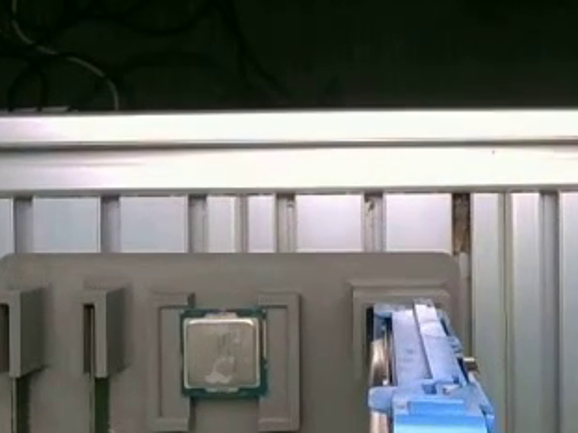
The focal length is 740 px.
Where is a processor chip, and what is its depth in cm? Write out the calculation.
Position in the image: (220, 341)
Edges: (223, 313), (223, 396)
Apparent span = 396 - 313 = 83 px
Actual span: about 3.6 cm
Distance from the camera = focal length * actual span / apparent span = 740 * 3.6 / 83 = 32.1 cm
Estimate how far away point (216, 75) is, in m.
1.163
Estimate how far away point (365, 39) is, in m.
1.161
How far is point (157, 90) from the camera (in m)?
1.165
